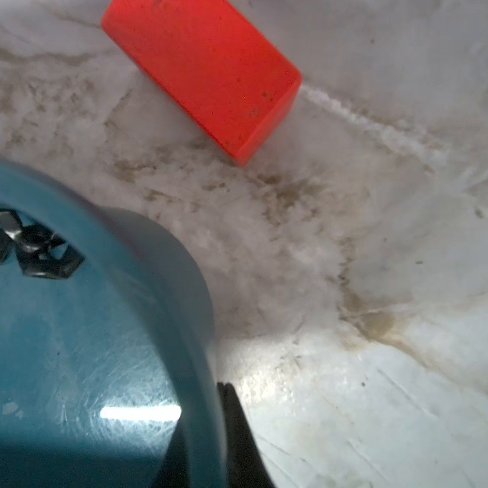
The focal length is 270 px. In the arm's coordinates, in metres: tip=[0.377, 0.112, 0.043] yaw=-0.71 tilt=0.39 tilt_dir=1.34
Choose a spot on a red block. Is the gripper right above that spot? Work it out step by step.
Red block: pixel (192, 43)
Where the gripper would land: (226, 356)
Gap right in the picture: about -0.006 m
Gap up in the picture: about 0.105 m
Picture right, in the arm's axes = (cos(yaw), sin(yaw)) = (cos(-0.71), sin(-0.71)) = (0.758, -0.652)
Picture up, in the arm's axes = (-sin(yaw), cos(yaw)) = (0.652, 0.758)
Move = gap right * picture right + gap up * picture up = -0.006 * (0.758, -0.652) + 0.105 * (0.652, 0.758) = (0.064, 0.084) m
New position = tip + move = (0.377, 0.112) + (0.064, 0.084) = (0.441, 0.196) m
Length of the move = sqrt(0.064^2 + 0.084^2) = 0.106 m
Lined up (within 0.02 m)? 0.106 >= 0.02, so no
